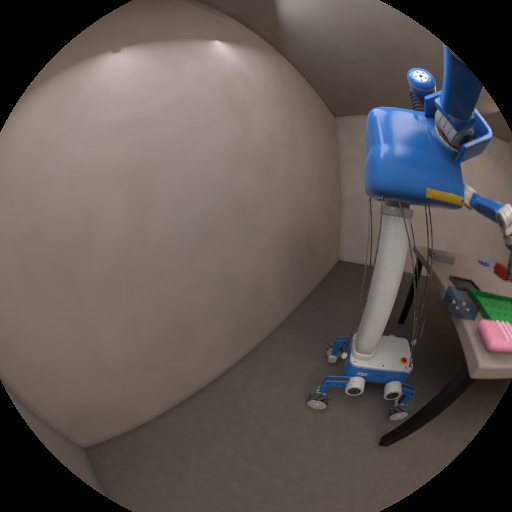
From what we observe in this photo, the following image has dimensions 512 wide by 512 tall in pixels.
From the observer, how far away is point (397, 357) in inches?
20.42

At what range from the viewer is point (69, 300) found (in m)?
0.30

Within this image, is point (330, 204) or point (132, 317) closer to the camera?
point (132, 317)

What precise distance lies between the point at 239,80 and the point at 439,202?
1143 mm

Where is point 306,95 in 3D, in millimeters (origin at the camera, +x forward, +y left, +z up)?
(1262, -568, 1805)

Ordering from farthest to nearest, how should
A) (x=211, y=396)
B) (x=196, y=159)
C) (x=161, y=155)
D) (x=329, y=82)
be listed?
(x=329, y=82) → (x=211, y=396) → (x=196, y=159) → (x=161, y=155)

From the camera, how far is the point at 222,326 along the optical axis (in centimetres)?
87.2

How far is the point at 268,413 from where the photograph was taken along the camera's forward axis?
2.090 ft

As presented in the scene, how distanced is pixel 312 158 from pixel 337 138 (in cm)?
155.6

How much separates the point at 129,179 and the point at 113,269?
30.4cm

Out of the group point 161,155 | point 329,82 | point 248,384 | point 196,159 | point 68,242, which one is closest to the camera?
point 68,242

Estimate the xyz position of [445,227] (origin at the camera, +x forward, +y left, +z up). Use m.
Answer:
(1.447, -2.949, 0.443)

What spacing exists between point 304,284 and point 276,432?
136.5 cm

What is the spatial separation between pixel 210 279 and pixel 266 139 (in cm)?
89.7

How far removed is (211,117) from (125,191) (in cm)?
51.3

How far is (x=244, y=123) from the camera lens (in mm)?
746

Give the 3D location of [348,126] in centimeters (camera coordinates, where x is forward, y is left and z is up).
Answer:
(202.9, -157.9, 221.0)

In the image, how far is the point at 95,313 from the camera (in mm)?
377

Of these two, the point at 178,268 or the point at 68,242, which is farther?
the point at 178,268

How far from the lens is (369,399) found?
579 millimetres

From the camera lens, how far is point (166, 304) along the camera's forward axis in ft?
1.99

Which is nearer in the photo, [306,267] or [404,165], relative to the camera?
[404,165]

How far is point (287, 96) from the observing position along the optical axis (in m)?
1.00
